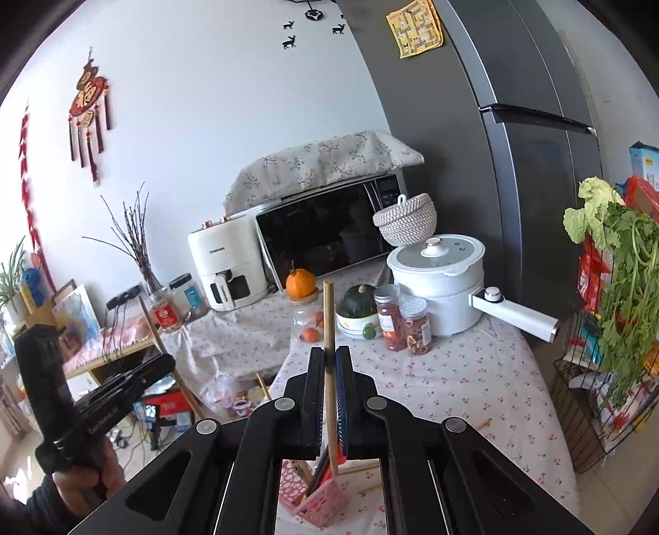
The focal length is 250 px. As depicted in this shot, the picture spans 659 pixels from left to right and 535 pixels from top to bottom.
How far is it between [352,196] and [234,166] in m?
0.535

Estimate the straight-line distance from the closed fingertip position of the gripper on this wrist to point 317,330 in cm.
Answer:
57.1

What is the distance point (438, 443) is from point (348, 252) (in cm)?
73.4

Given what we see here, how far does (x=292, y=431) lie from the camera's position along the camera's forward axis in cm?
7.0

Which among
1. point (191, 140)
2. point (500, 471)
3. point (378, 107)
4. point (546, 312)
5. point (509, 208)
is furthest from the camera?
point (378, 107)

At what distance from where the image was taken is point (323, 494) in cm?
23.3

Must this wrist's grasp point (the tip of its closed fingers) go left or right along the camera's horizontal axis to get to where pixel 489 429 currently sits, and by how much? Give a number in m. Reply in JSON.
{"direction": "right", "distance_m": 0.253}

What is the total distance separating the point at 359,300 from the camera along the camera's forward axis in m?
0.627

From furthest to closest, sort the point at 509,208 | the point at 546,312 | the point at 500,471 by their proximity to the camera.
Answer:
the point at 546,312 > the point at 509,208 > the point at 500,471

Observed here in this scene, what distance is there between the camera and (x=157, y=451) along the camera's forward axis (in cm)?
72.0

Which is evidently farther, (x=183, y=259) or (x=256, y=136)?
(x=183, y=259)

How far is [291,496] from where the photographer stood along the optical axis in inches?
10.94

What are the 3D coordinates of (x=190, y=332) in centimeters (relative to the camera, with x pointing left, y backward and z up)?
(49.1, -77.5, -14.9)

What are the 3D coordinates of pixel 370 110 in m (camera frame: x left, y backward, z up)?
(-0.170, -0.893, 0.779)

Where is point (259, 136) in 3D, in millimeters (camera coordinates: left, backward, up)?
(291, -861, 618)

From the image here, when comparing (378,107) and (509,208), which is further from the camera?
(378,107)

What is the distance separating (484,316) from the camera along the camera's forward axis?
1.797 ft

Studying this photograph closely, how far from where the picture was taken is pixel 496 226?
1.932 ft

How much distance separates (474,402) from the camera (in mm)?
365

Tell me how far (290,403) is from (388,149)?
0.745 m

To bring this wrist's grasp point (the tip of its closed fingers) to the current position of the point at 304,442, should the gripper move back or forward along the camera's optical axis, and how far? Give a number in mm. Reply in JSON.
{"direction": "back", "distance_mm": 64}

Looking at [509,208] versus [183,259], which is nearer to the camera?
[509,208]

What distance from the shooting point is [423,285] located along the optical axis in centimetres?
49.4

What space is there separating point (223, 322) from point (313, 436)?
817 millimetres

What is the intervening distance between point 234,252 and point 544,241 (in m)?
0.956

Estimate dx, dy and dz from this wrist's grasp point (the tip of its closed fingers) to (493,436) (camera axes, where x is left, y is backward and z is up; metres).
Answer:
(-0.253, -0.161, -0.194)

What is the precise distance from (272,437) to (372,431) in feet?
0.099
